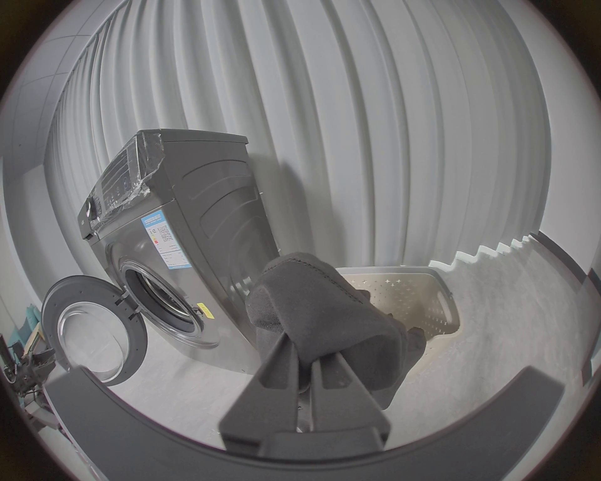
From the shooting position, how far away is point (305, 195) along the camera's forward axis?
68.7 cm

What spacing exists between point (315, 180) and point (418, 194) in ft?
1.67

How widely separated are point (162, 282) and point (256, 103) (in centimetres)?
74.1

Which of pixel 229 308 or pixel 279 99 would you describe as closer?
pixel 229 308

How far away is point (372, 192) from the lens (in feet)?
2.29

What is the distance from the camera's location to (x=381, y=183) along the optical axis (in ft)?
2.21

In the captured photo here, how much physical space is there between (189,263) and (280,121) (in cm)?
63.3

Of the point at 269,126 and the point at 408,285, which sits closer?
the point at 408,285

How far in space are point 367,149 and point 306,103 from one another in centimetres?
31.8

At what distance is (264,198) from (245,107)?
409 millimetres

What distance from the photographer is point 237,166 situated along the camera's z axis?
431mm

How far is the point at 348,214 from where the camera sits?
765 millimetres

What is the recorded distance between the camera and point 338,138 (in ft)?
1.98

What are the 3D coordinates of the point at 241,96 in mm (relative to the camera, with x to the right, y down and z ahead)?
(-242, -588, 507)

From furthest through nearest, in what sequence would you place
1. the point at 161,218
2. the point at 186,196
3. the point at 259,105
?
the point at 259,105 → the point at 186,196 → the point at 161,218

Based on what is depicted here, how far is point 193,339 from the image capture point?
1.491 feet

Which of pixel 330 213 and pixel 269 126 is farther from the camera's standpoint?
pixel 330 213

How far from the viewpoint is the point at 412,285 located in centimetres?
48.6

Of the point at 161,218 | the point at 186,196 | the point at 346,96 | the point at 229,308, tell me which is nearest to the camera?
the point at 161,218

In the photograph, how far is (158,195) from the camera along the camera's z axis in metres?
0.19

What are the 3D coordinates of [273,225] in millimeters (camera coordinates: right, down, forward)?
(-131, -68, 778)

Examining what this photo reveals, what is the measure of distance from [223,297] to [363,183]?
659mm

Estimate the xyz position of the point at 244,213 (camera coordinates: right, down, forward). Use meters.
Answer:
(-0.160, -0.076, 0.446)
